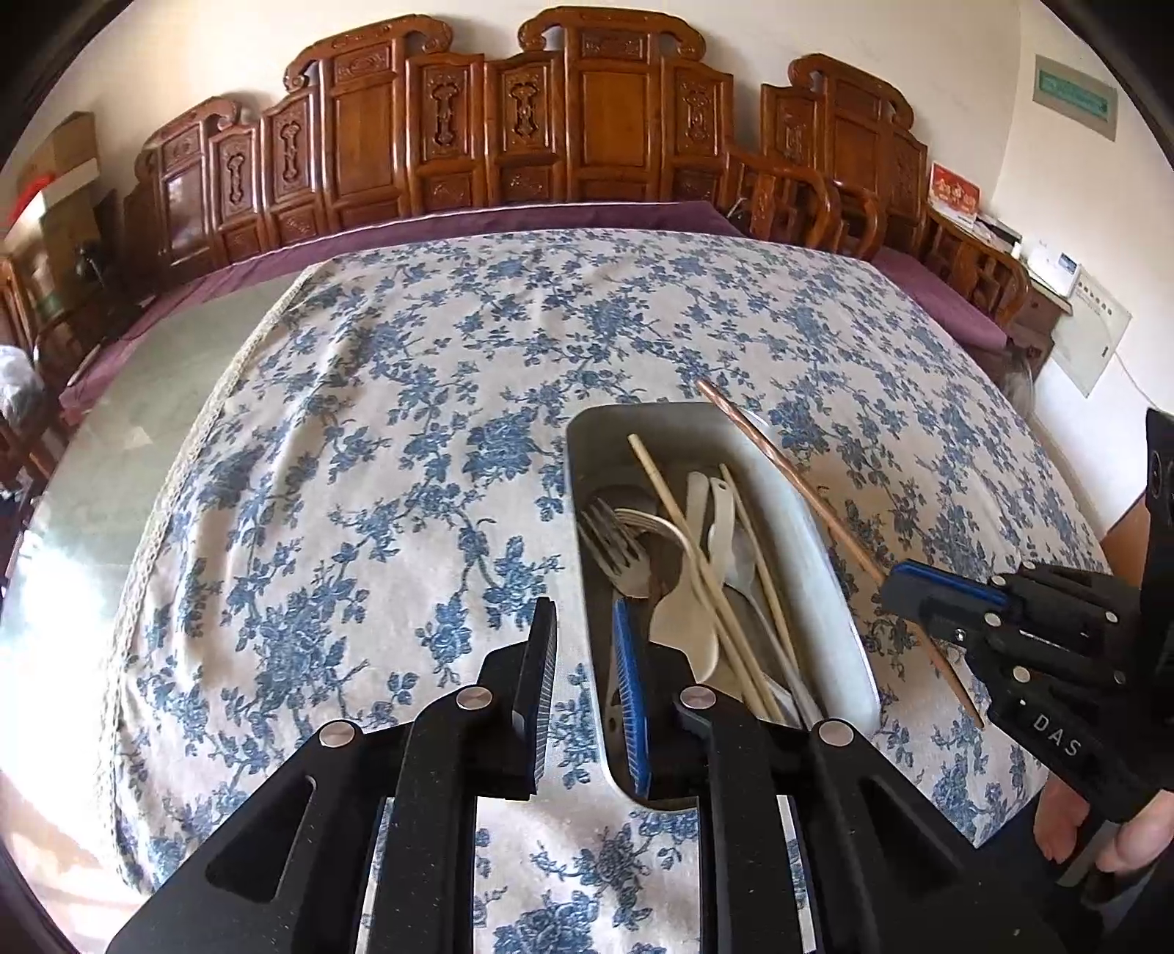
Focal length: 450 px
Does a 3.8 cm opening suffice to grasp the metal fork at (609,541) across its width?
yes
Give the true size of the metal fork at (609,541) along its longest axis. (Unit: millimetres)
57
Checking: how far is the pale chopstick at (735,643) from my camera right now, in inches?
8.3
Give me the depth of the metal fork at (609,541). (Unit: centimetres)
24.5
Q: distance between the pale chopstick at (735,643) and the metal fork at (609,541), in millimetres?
87
